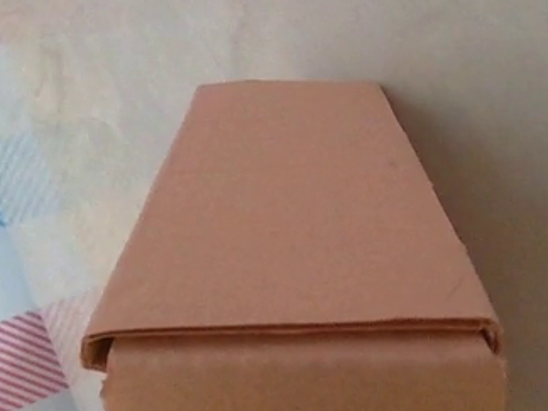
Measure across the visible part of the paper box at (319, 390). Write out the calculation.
Real size ~ 3.8 cm
Edge pixels: (104, 390), (503, 390)
Size in the image = 503 - 104 = 399 px
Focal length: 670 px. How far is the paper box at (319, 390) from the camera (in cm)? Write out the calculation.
Depth = focal length * real size / size in the image = 670 * 3.8 / 399 = 6.4 cm
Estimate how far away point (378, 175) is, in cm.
9.7
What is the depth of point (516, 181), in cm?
12.8
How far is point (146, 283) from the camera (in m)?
0.072
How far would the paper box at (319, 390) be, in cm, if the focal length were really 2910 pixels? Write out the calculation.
Depth = focal length * real size / size in the image = 2910 * 3.8 / 399 = 27.7 cm
